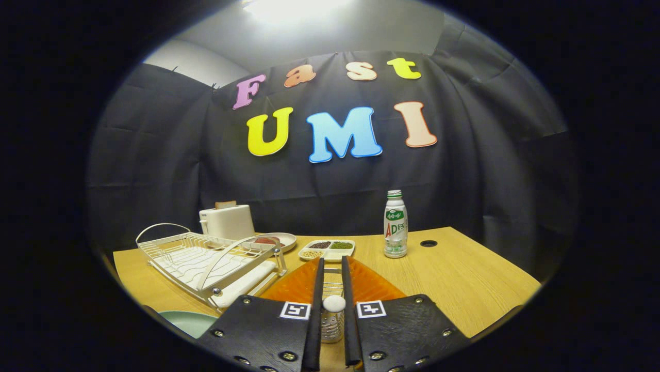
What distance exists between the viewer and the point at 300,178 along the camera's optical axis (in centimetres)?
76.5

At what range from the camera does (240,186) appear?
822 mm

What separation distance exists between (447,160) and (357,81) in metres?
0.653

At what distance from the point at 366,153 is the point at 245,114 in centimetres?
78.1

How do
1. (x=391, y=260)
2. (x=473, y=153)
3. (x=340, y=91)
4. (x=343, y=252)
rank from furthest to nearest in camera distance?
(x=340, y=91)
(x=473, y=153)
(x=343, y=252)
(x=391, y=260)

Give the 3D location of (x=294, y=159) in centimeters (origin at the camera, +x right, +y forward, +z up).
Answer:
(-18.8, 77.0, 18.1)

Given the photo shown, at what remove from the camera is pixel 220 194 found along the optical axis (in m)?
0.842

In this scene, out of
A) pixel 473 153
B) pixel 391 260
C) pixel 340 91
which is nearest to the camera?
pixel 391 260

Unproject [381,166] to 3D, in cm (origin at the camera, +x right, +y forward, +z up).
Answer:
(20.4, 70.1, 13.2)

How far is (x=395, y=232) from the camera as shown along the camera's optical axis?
14.38 inches

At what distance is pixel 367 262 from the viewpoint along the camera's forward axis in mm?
365

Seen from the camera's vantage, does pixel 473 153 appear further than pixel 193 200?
No

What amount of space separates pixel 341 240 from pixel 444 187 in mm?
521

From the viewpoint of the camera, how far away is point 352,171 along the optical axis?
72.4 centimetres

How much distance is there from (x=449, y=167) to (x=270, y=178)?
0.856 meters

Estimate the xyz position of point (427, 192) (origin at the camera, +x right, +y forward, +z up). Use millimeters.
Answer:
(406, 657, 2)

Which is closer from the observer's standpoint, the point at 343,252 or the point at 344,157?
the point at 343,252

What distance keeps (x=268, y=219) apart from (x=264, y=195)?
14.4 cm

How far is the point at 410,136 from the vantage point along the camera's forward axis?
67.5cm

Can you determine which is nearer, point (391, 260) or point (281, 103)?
point (391, 260)

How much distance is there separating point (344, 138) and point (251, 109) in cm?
63.4

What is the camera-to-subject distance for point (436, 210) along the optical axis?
647mm

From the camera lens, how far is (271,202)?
0.790 m
